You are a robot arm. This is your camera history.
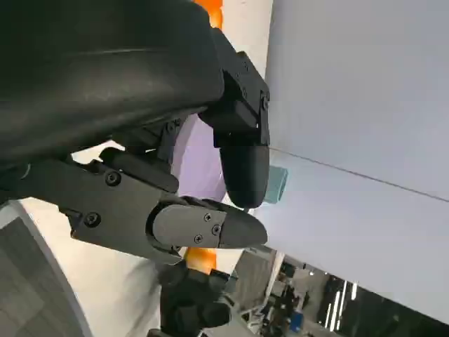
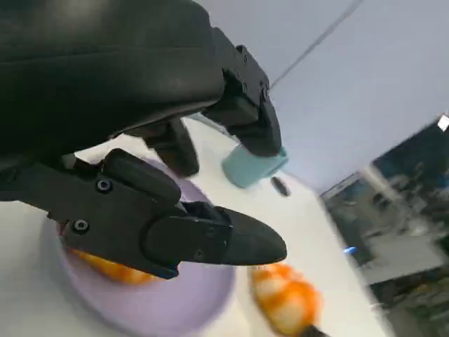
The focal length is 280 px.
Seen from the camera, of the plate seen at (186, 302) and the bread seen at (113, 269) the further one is the plate.
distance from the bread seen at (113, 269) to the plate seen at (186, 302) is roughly 3.4 in
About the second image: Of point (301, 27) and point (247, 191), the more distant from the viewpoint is point (247, 191).
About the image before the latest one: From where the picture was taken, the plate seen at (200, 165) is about 16.8 in away.
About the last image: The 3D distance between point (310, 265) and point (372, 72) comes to 15.6 in.
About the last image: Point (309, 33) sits 18.5 in from the camera.
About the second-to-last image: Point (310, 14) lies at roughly 20.4 in from the camera.
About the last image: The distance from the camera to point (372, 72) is 21.3 in.
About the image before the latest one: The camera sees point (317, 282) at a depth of 133.5 in.
